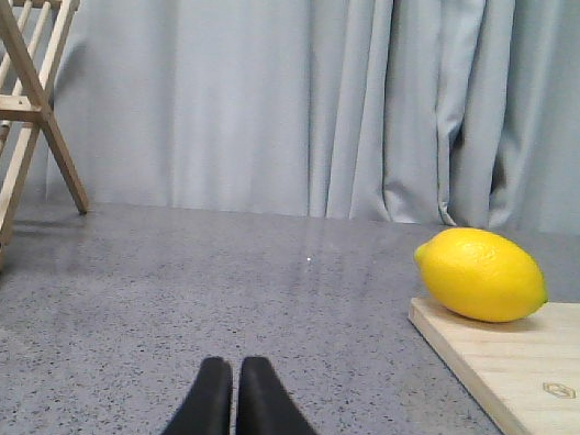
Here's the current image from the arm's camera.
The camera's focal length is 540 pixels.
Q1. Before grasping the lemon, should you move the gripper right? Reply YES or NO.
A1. YES

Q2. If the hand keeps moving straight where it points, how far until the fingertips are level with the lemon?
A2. 24.6 cm

